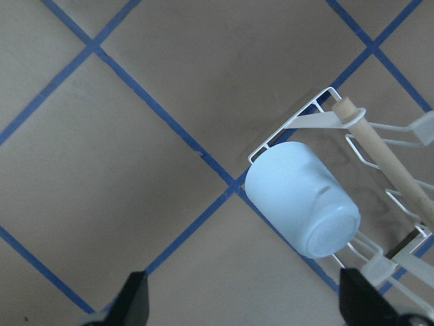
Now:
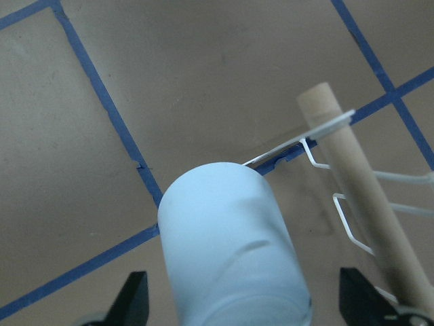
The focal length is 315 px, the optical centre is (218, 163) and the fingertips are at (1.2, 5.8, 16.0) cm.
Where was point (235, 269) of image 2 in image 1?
[318, 206]
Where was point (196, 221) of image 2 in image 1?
[283, 186]
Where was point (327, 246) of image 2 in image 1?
[348, 171]
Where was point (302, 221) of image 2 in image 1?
[326, 159]
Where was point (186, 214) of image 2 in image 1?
[273, 184]
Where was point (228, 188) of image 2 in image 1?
[293, 161]
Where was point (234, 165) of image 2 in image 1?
[289, 145]
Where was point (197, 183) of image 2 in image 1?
[272, 163]
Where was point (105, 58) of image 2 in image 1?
[151, 81]
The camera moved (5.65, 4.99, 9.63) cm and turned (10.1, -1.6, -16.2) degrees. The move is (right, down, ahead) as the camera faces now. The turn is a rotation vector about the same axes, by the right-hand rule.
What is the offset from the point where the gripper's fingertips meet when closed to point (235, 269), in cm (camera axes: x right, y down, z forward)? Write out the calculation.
In image 1: (318, 206)
Lens distortion: small
Without the rotation = (318, 206) rotated by (-10.1, 1.6, 16.2) degrees = (308, 294)
Shift in x = 308 - 235 = 73 px
Pixels from centre = 308 - 218 = 90 px
Depth = (focal length * move right - pixels from centre * move ahead) / shift = (315 * 5.65 - 90 * 9.63) / 73 = (1779.75 - 866.7) / 73 = 913.05 / 73 = 12.5 cm
Right of the camera = (x - centre x) * depth / focal length = (235 - 218) * 12.5 / 315 = 0.7 cm
Down from the camera = (y - centre y) * depth / focal length = (269 - 163) * 12.5 / 315 = 4.2 cm
From the fingertips = (right, down, depth) - fingertips = (0.7, 4.2, 12.5) - (1.2, 5.8, 16.0) = (-0.5, -1.6, -3.5) cm
If I closed now, would that point be between the fingertips? no
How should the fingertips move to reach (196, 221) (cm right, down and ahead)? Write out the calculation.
In image 1: (283, 186)
Lens distortion: small
Without the rotation = (283, 186) rotated by (-10.1, 1.6, 16.2) degrees = (277, 262)
Shift in x = 277 - 196 = 81 px
Pixels from centre = 277 - 218 = 59 px
Depth = (focal length * move right - pixels from centre * move ahead) / shift = (315 * 5.65 - 59 * 9.63) / 81 = (1779.75 - 568.17) / 81 = 1211.58 / 81 = 15.0 cm
Right of the camera = (x - centre x) * depth / focal length = (196 - 218) * 15.0 / 315 = -1.0 cm
Down from the camera = (y - centre y) * depth / focal length = (221 - 163) * 15.0 / 315 = 2.8 cm
From the fingertips = (right, down, depth) - fingertips = (-1.0, 2.8, 15.0) - (1.2, 5.8, 16.0) = (-2.2, -3.0, -1.0) cm
If I closed now, would that point be between the fingertips? no
